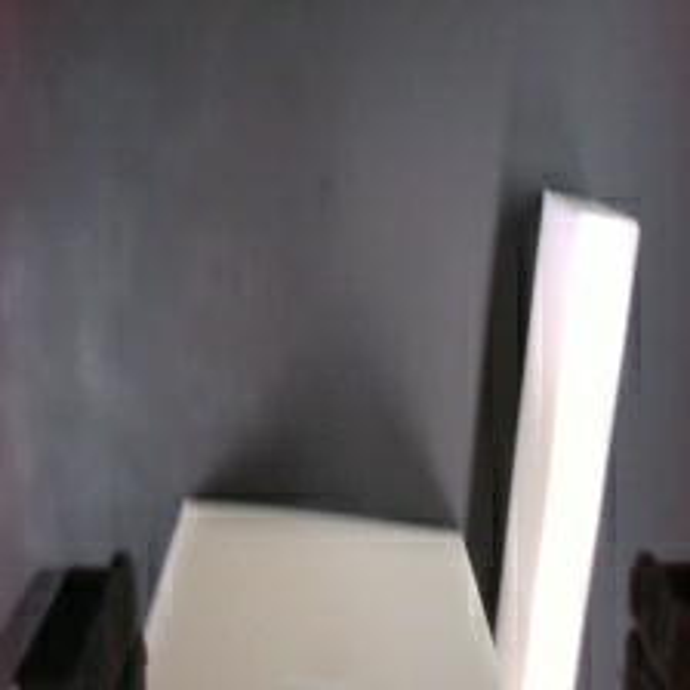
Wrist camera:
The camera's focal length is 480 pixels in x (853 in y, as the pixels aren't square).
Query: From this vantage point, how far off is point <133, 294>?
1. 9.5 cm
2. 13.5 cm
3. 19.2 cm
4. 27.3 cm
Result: 3
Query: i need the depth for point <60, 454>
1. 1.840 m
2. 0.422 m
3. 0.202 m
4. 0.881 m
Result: 3
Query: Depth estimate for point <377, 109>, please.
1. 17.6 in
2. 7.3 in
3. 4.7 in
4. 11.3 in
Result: 2
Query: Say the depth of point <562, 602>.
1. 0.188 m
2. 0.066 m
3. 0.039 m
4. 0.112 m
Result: 1
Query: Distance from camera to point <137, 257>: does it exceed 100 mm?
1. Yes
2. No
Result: 1
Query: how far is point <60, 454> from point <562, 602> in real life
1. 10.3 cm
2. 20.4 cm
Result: 2
